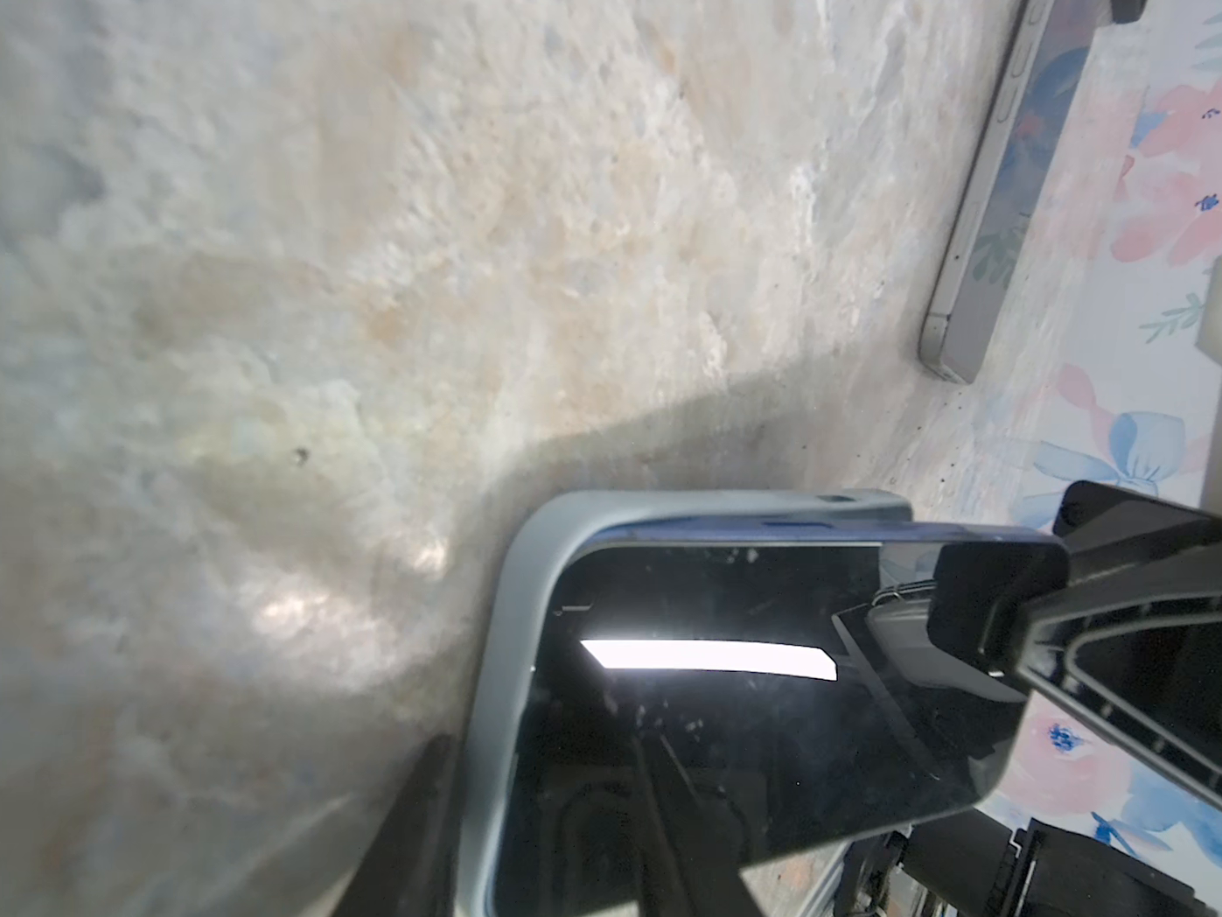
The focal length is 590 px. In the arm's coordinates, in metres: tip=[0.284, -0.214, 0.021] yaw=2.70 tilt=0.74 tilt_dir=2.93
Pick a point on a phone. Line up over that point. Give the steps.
Phone: at (1060, 17)
Spot straight below the gripper: (539, 768)
Error right in the picture ≈ 0.247 m
Error up in the picture ≈ 0.144 m
Picture right, in the arm's axes = (cos(yaw), sin(yaw)) = (cos(2.70), sin(2.70)) = (-0.904, 0.427)
Picture up, in the arm's axes = (-sin(yaw), cos(yaw)) = (-0.427, -0.904)
Move = error right * picture right + error up * picture up = 0.247 * (-0.904, 0.427) + 0.144 * (-0.427, -0.904) = (-0.285, -0.025) m
Goal = tip + move = (0.284, -0.214) + (-0.285, -0.025) = (-0.001, -0.239) m
Distance to move = sqrt((-0.285)^2 + (-0.025)^2) = 0.286 m
Lined up before moving (within 0.02 m)? 0.286 >= 0.02, so no
